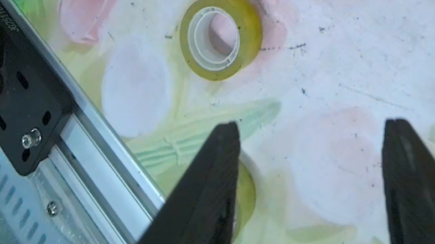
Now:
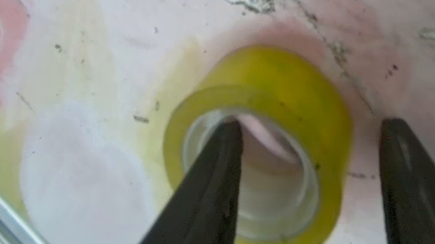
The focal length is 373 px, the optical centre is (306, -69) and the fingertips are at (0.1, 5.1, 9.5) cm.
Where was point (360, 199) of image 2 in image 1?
[264, 62]
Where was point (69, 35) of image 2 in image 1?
out of view
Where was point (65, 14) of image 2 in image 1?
out of view
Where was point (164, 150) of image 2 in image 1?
[177, 52]
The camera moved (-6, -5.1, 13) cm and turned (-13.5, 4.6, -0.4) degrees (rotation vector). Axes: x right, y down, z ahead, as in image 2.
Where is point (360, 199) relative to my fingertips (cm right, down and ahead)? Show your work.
In image 1: (264, 62)
Lens distortion: small
With the camera's turn undone = (264, 62) rotated by (13.5, -4.6, 0.4) degrees = (236, -30)
Parallax in y = -30 - 199 = -229 px
Pixels from centre = -30 - (-69) = 39 px
Depth = (focal length * move down - pixels from centre * move ahead) / parallax = (373 * (-5.1) - 39 * 13) / (-229) = (-1902.3 - 507) / (-229) = -2409.3 / (-229) = 10.5 cm
Right of the camera: about 1.5 cm
Down from the camera: about 7.1 cm
From the fingertips = (right, down, depth) - fingertips = (1.5, 7.1, 10.5) - (0.1, 5.1, 9.5) = (1.4, 2.0, 1.0) cm
Between the fingers? no
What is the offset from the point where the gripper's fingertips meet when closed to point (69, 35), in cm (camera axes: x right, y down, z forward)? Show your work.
In image 1: out of view, so can't triangulate
Depth by eye: about 12.3 cm
Right of the camera: about -7.8 cm
Down from the camera: about 3.2 cm
From the fingertips = (right, down, depth) - fingertips = (-7.8, 3.2, 12.3) - (0.1, 5.1, 9.5) = (-7.9, -1.9, 2.8) cm
Between the fingers? no
